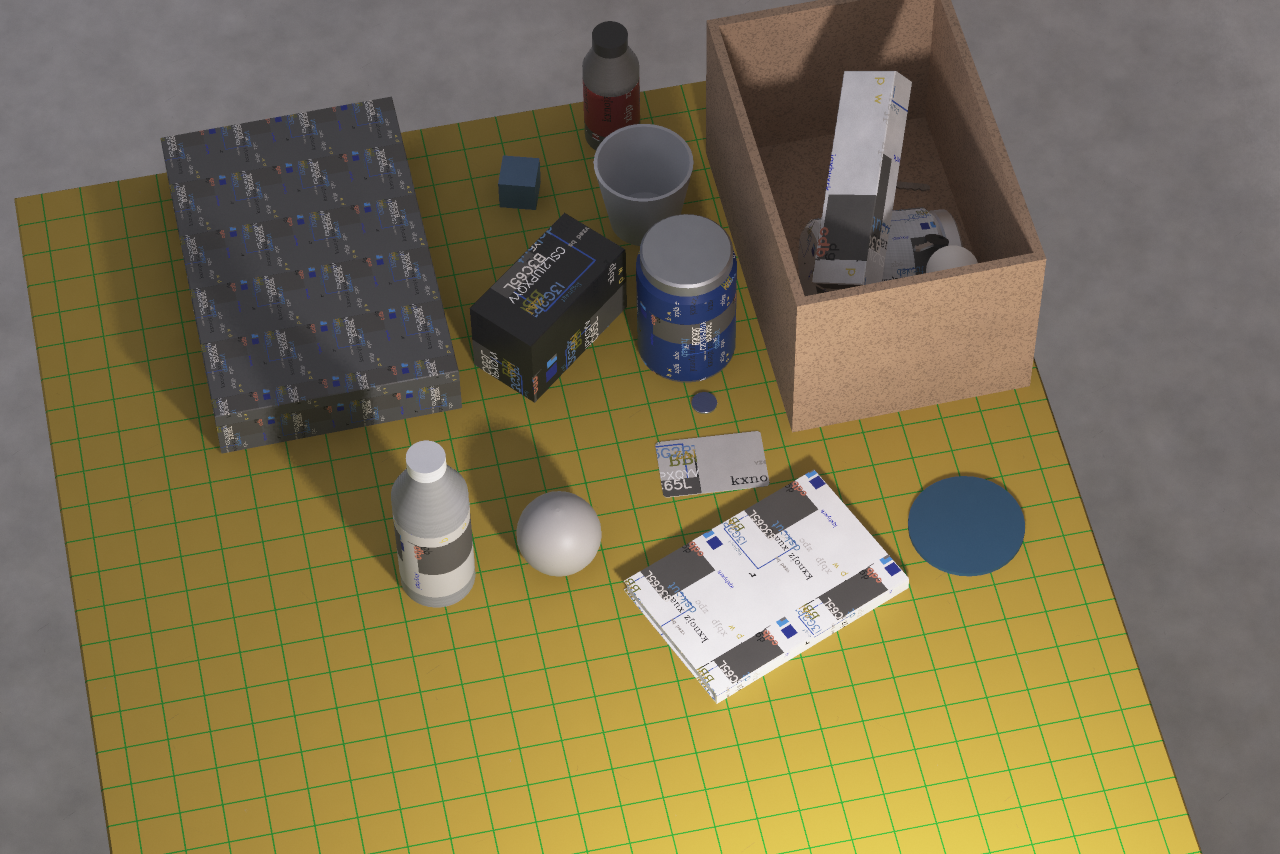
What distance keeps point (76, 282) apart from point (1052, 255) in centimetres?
127.1

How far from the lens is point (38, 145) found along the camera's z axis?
159.89 inches

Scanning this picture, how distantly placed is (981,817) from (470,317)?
582 millimetres

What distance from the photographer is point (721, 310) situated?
2.94 meters

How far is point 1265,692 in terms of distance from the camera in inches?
143.45

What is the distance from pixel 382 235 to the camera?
303.6 cm

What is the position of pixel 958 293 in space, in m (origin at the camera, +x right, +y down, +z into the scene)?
(0.249, -0.104, 2.877)

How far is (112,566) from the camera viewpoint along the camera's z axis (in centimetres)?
291.5

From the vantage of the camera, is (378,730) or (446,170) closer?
(378,730)

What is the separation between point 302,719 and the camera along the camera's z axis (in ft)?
9.29

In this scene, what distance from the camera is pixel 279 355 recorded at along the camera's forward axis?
9.734 ft

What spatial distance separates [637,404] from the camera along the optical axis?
9.841 feet

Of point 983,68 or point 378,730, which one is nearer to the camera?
point 378,730

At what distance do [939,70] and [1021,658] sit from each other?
0.53m

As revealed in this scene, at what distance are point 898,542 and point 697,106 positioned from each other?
476 millimetres

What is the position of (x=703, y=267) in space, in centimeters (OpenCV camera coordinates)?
(5.0, -12.6, 291.4)

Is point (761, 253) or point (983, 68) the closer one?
point (761, 253)
